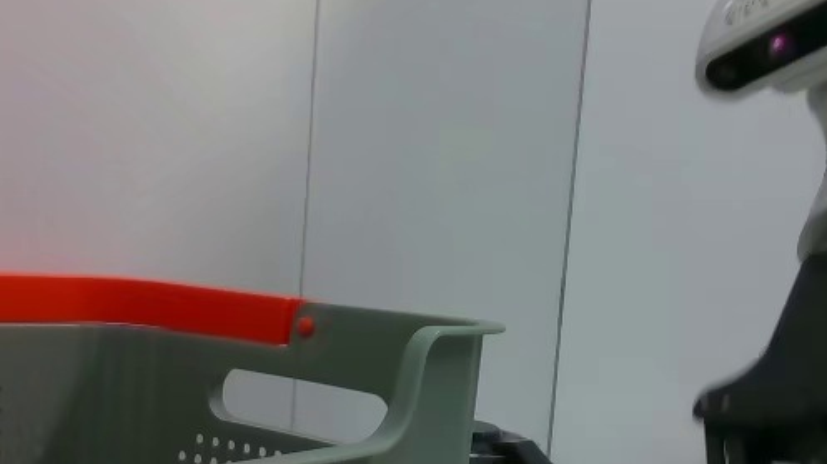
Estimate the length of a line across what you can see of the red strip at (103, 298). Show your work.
True span ≈ 2.2 cm
Edges: (102, 321), (105, 278)
Span in the image = √((105 - 102)² + (321 - 278)²) = 43 px
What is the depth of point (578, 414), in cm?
98.1
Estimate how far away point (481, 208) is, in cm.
83.7
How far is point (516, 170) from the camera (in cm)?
87.4
